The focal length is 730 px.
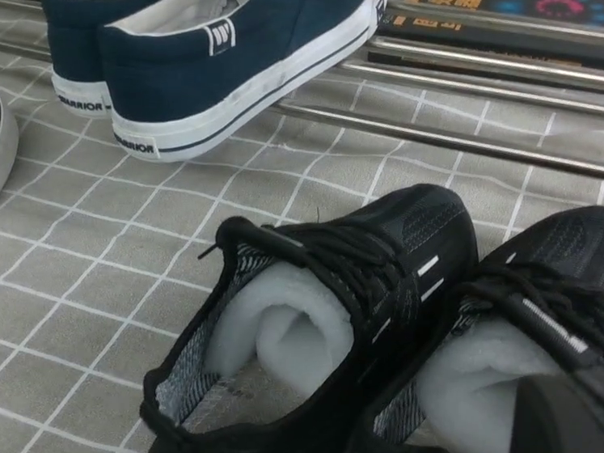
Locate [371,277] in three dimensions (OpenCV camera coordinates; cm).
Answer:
(3.2, 2.3, 33.5)

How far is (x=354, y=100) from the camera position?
59.8 cm

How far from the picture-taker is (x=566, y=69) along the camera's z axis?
513mm

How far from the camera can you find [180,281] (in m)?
0.45

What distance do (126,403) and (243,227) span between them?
0.13m

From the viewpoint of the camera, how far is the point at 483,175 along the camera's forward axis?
20.31 inches

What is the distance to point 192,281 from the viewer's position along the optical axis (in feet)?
1.49

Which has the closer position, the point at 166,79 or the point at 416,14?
the point at 166,79

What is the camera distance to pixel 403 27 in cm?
59.1

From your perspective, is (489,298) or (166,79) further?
(166,79)

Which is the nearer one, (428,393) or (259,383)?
(428,393)

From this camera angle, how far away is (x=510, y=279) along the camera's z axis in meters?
0.29

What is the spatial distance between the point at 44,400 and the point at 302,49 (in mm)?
259

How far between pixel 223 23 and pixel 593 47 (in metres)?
0.28

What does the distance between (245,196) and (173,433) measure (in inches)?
10.88

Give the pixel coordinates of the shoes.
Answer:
(355, 319)

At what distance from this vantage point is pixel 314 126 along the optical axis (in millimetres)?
578

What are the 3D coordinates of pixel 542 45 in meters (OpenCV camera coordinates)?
(0.177, -0.133, 0.557)
